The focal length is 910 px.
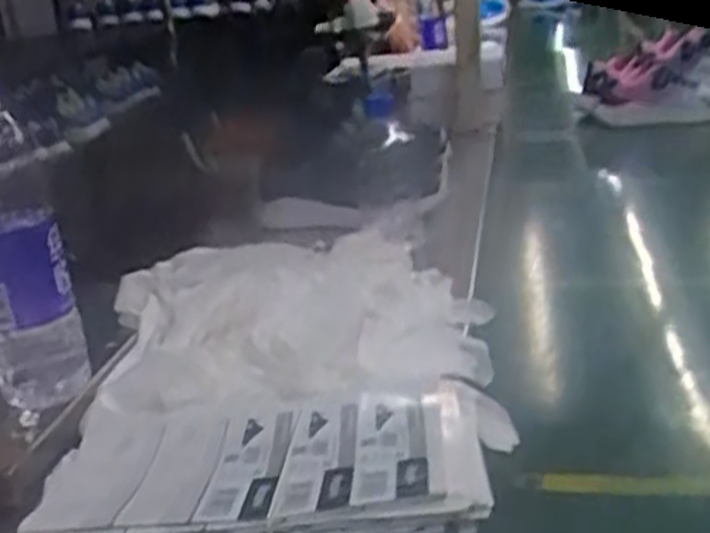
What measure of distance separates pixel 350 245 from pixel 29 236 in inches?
13.50

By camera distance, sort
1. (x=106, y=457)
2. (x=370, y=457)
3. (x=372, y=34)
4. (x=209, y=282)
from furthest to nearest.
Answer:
(x=372, y=34), (x=209, y=282), (x=106, y=457), (x=370, y=457)

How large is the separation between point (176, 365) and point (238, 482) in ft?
0.517

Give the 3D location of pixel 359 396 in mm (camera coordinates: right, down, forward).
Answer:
(3, 86, 608)

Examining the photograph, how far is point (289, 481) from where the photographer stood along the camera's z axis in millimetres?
533

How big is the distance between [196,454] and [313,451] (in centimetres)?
8.4

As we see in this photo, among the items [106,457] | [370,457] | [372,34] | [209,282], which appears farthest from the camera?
[372,34]

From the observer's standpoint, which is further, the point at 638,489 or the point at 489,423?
the point at 489,423

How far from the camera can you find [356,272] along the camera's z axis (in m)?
0.803

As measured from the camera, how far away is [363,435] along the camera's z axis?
568mm

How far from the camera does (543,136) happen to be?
5.644 ft

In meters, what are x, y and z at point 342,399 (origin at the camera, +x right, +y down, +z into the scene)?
(-0.009, 0.089, 0.612)

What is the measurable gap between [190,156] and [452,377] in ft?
7.325

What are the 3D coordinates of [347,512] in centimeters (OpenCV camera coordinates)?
(-0.4, 13.0, 48.4)

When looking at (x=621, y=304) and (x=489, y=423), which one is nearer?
(x=489, y=423)

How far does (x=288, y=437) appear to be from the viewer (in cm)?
58.8

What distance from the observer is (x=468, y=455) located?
1.699 feet

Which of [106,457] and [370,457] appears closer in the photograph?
[370,457]

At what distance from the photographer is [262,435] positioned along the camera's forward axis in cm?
59.3

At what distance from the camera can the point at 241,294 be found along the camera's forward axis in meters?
0.761

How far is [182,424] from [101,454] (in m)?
0.056

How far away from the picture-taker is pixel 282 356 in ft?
2.148

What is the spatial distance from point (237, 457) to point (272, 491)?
58 millimetres
